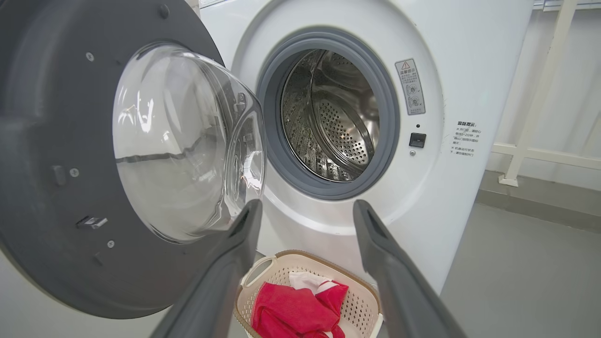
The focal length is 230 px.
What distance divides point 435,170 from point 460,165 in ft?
0.115

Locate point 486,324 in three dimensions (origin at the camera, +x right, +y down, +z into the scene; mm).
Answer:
(452, 382, 530)

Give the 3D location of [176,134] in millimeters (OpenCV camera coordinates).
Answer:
(-146, -39, 268)

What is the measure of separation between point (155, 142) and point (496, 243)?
3.450ft

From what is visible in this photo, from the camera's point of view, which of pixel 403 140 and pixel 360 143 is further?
pixel 360 143

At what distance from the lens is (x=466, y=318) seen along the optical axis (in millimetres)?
546

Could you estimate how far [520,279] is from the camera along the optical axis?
64.3cm

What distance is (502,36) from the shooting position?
0.255 m

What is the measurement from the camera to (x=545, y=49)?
79.3 centimetres

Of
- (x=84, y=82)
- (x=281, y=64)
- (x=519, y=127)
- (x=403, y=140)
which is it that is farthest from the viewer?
(x=519, y=127)

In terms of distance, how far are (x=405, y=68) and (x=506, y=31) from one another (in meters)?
0.121

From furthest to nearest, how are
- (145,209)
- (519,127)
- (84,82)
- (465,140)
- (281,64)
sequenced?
(519,127) → (281,64) → (465,140) → (145,209) → (84,82)

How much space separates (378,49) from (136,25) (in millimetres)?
322

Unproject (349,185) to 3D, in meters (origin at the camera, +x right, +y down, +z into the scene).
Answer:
(0.102, 0.036, 0.475)

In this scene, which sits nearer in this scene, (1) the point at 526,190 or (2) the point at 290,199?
(2) the point at 290,199

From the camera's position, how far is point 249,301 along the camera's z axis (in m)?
0.503

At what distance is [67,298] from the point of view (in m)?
0.190

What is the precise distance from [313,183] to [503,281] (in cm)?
63.5

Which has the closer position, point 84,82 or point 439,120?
point 84,82

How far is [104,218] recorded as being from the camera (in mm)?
204

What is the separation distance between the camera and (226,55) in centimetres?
51.7

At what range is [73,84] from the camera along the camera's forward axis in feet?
0.588

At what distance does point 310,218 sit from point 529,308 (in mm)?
620
